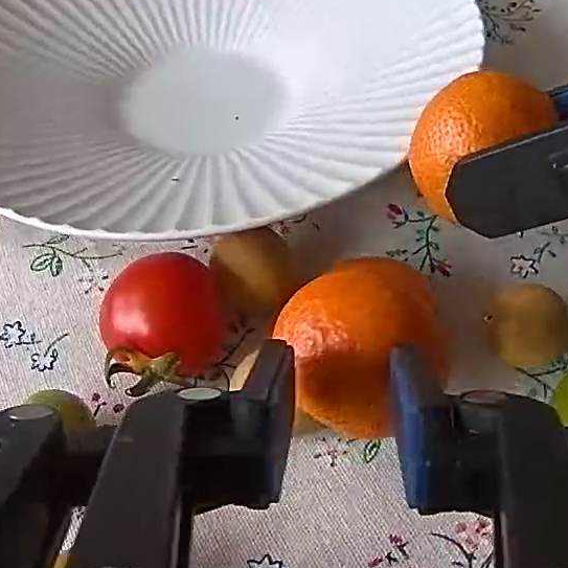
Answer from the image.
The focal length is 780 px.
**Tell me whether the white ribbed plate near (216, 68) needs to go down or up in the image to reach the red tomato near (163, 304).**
down

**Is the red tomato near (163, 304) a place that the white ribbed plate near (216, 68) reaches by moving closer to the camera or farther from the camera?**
closer

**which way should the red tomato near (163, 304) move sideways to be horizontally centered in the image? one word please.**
right

